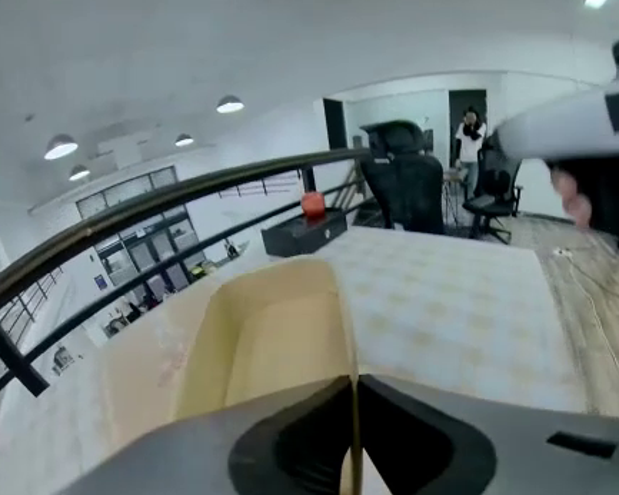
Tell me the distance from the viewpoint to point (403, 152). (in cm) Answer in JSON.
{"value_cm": 85.4}

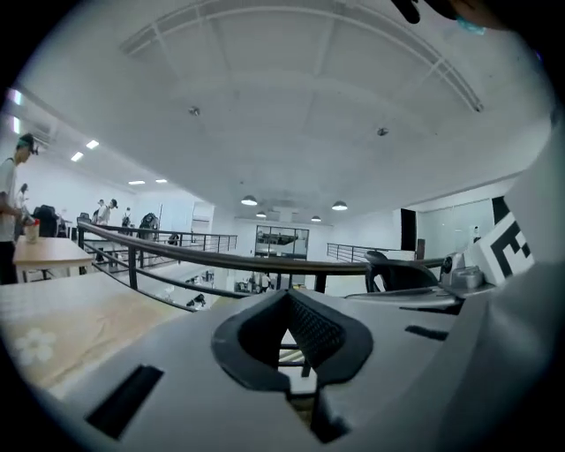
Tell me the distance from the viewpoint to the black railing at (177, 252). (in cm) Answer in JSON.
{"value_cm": 69.5}

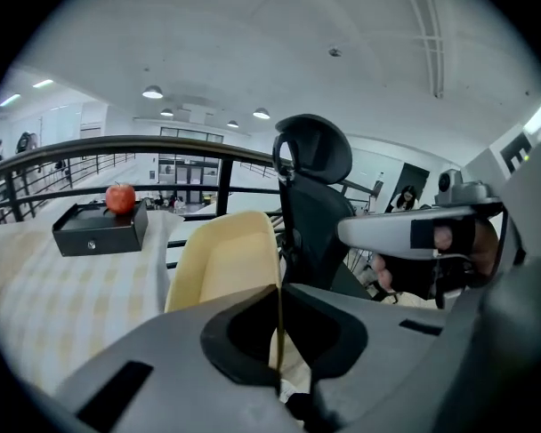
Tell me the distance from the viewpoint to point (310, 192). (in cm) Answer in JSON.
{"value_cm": 31.8}

